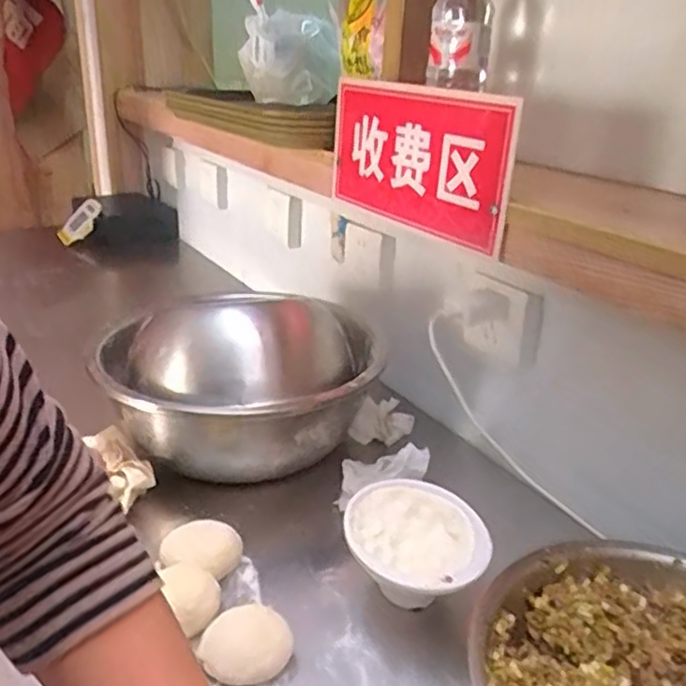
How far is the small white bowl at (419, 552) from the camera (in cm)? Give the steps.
Endpoints: (372, 483), (457, 592)
Actual span ≈ 11.8 cm
Apparent span = √((457 − 372)² + (592 − 483)²) = 138 px
Focal length ≈ 670 px
Distance from the camera = focal length × actual span ÷ apparent span = 670 × 11.8 ÷ 138 = 57.3 cm
